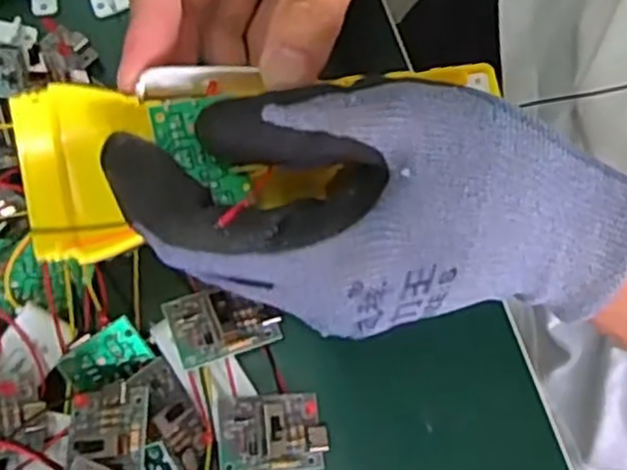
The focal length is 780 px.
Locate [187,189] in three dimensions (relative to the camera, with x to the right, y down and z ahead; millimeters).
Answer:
(-35, -13, 222)

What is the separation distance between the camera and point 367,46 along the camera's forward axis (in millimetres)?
300

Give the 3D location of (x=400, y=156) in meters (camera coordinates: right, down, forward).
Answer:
(0.024, -0.022, 0.216)

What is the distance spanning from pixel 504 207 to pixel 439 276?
0.028 meters

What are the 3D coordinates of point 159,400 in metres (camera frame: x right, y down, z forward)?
(-0.050, 0.054, 0.263)

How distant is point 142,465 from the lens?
23.9cm

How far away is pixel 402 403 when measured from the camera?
27.8cm

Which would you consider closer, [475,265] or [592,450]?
[475,265]

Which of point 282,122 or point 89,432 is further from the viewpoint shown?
point 89,432

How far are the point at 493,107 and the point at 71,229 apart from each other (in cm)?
13.1

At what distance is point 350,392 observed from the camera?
10.99 inches

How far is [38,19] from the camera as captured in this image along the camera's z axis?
1.006 ft

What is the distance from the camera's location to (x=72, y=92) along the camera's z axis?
0.773 ft

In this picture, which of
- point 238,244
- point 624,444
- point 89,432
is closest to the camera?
point 238,244

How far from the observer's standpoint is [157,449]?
245mm

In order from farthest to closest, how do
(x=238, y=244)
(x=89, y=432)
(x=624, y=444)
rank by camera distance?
(x=624, y=444) > (x=89, y=432) > (x=238, y=244)

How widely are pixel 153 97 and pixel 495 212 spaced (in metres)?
0.110

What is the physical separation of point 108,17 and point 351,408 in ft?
0.581

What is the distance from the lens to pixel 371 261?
8.57 inches

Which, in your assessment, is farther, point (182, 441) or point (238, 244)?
point (182, 441)

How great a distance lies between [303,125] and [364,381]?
0.343 feet

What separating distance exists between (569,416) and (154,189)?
0.912 ft

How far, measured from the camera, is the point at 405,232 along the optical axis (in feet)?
0.714
